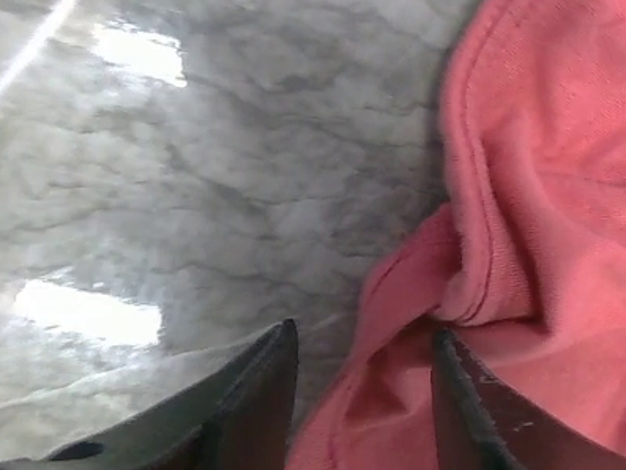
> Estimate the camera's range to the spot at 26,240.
Approximately 15.3 centimeters
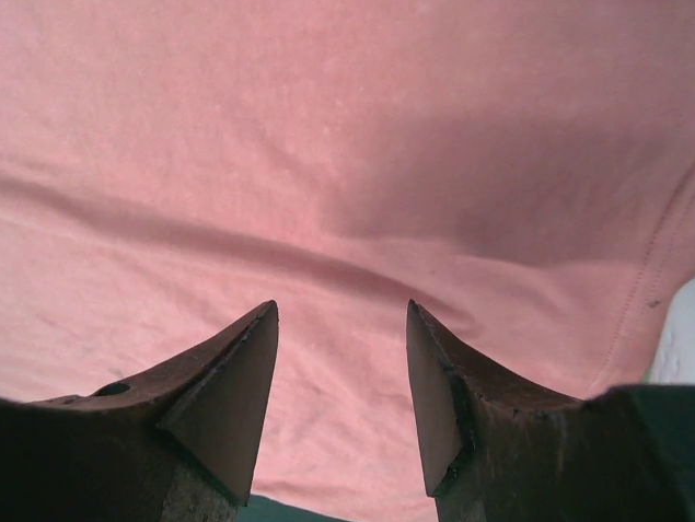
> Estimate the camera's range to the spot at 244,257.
Approximately 19.8 centimeters
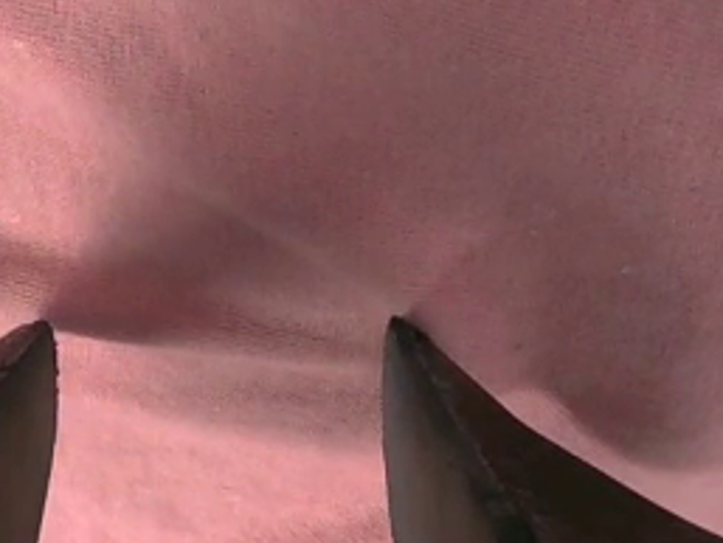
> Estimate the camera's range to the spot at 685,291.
Approximately 13.6 centimeters
